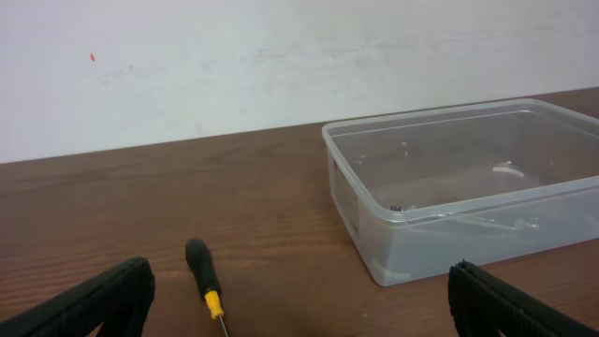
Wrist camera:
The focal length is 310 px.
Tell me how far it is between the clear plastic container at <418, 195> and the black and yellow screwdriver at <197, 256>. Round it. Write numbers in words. eleven inches
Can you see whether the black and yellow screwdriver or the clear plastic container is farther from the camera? the clear plastic container
